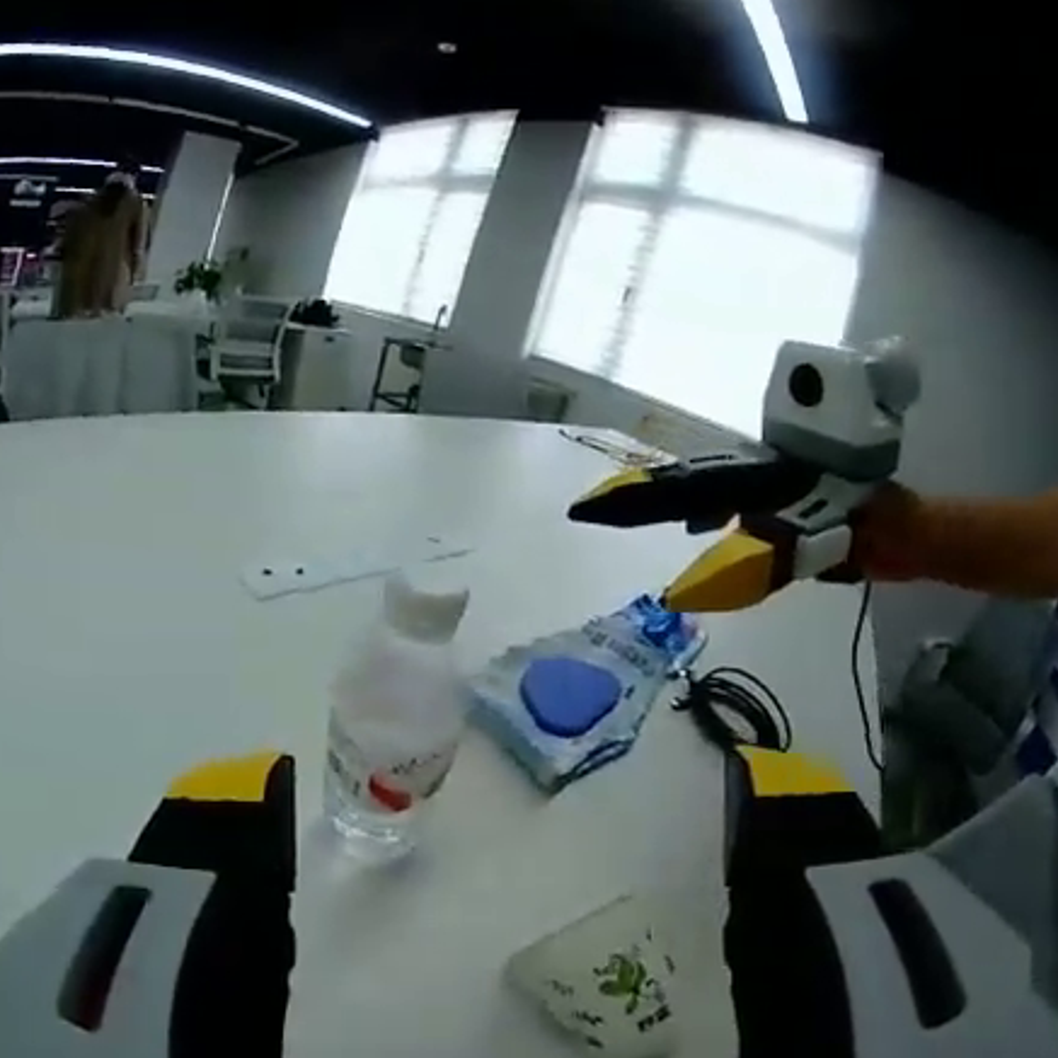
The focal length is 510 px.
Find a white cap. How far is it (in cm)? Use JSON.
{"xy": [424, 599], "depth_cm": 17.8}
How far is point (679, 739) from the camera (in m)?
0.41
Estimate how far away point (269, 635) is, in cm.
37.6
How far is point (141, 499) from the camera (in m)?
0.49
